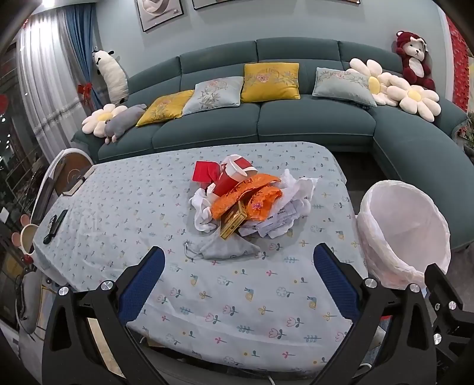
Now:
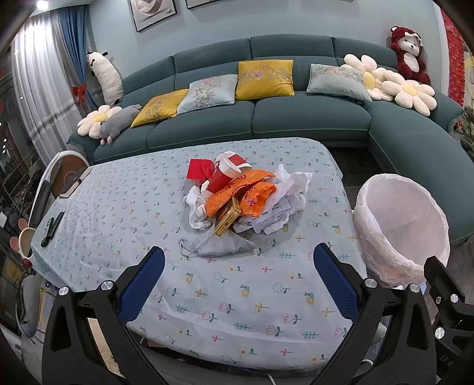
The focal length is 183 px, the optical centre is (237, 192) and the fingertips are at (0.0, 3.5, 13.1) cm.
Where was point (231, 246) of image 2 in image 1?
[236, 249]
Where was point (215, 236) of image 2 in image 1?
[220, 239]
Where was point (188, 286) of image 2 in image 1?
[192, 288]
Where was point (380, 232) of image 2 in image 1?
[382, 238]
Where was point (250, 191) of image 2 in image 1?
[256, 195]
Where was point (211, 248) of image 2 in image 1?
[216, 250]
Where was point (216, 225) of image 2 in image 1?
[221, 228]
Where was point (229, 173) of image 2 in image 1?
[235, 177]
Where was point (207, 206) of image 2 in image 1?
[213, 209]
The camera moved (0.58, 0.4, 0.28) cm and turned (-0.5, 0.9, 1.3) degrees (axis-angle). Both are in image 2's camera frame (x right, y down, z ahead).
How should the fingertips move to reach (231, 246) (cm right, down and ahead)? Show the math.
In image 1: (236, 249)
Lens distortion: small
With the camera's turn undone = (236, 249) rotated by (0.5, -0.9, -1.3) degrees = (234, 247)
Parallax in x = 234 - 231 = 3 px, too small to triangulate
Depth ≈ 29.6 cm
Right of the camera ≈ -1.0 cm
Down from the camera ≈ 9.0 cm
From the fingertips = (right, down, depth) - fingertips = (-1.0, 9.0, 29.6) - (0.0, 3.5, 13.1) = (-1.0, 5.5, 16.5) cm
Would the fingertips close on that exact spot? no
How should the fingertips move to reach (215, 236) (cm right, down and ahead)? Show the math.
In image 1: (220, 239)
Lens distortion: small
With the camera's turn undone = (220, 239) rotated by (0.5, -0.9, -1.3) degrees = (218, 238)
Parallax in x = 218 - 215 = 3 px, too small to triangulate
Depth ≈ 31.8 cm
Right of the camera ≈ -4.0 cm
Down from the camera ≈ 7.8 cm
From the fingertips = (right, down, depth) - fingertips = (-4.0, 7.8, 31.8) - (0.0, 3.5, 13.1) = (-4.0, 4.3, 18.7) cm
Would the fingertips close on that exact spot? no
